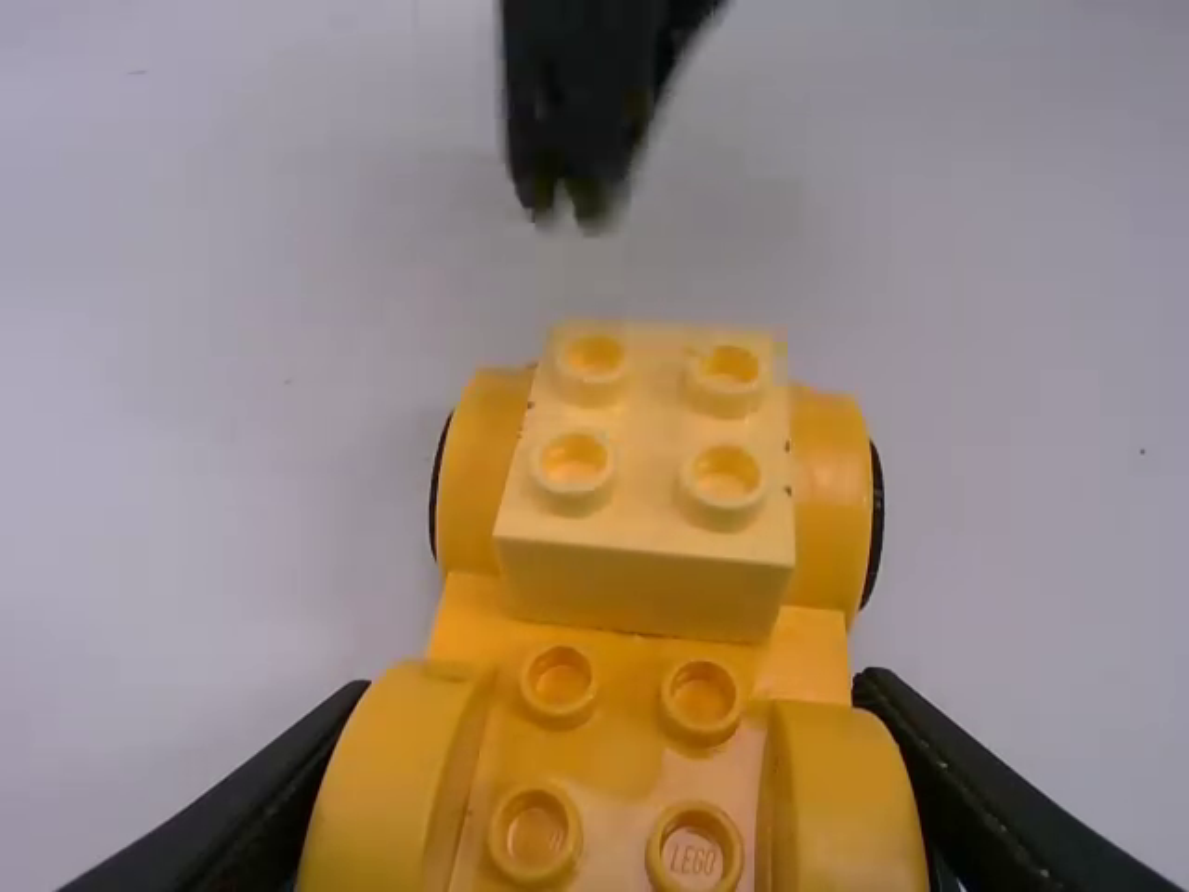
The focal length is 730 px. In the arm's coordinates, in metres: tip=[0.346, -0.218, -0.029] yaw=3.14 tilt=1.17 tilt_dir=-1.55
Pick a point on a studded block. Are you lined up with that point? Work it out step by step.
Studded block: at (643, 584)
Going straight down, the gripper lands at: (614, 716)
Offset right in the picture ≈ 0.004 m
Offset up in the picture ≈ 0.006 m
Picture right, in the arm's axes = (cos(yaw), sin(yaw)) = (cos(3.14), sin(3.14)) = (-1.000, 0.002)
Picture up, in the arm's axes = (-sin(yaw), cos(yaw)) = (-0.002, -1.000)
Move = offset right × picture right + offset up × picture up = 0.004 × (-1.000, 0.002) + 0.006 × (-0.002, -1.000) = (-0.004, -0.006) m
New position = tip + move = (0.346, -0.218) + (-0.004, -0.006) = (0.342, -0.224) m
Distance to move = √((-0.004)² + (-0.006)²) = 0.007 m
Lined up (within 0.02 m)? 0.007 < 0.02, so yes
